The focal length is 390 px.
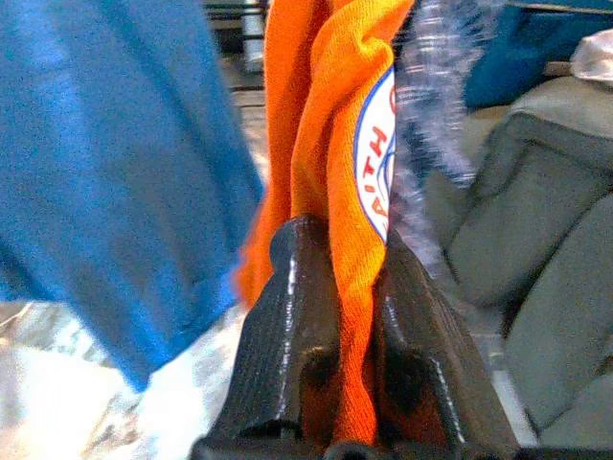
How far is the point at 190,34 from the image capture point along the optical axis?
434 mm

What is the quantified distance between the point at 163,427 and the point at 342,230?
833 mm

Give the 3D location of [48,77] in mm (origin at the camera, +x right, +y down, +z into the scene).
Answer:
(-230, -131, 346)

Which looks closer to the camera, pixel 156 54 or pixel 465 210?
pixel 156 54

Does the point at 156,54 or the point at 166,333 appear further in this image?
the point at 166,333

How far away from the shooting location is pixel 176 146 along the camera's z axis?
0.470m

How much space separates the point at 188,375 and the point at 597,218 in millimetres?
784

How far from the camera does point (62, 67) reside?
1.157 ft

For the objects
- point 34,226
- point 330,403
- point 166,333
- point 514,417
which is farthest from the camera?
point 514,417

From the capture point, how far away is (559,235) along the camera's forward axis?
24.78 inches

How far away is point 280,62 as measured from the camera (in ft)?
0.285

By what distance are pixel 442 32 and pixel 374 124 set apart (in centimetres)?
32.6

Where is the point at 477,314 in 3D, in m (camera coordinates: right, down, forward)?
(0.411, 0.217, 0.930)

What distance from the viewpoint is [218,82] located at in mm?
486

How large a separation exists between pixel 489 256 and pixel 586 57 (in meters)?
0.389

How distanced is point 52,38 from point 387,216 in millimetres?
391

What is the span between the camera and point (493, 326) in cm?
90.9

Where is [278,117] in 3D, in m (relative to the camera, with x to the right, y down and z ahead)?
(-0.007, -0.026, 0.094)

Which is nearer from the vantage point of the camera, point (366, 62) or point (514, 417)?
point (366, 62)

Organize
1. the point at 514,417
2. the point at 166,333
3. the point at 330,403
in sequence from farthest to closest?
the point at 514,417 → the point at 166,333 → the point at 330,403

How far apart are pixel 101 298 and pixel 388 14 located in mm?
479

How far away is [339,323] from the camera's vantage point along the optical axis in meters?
0.062

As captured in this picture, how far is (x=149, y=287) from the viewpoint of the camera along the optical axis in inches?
19.98
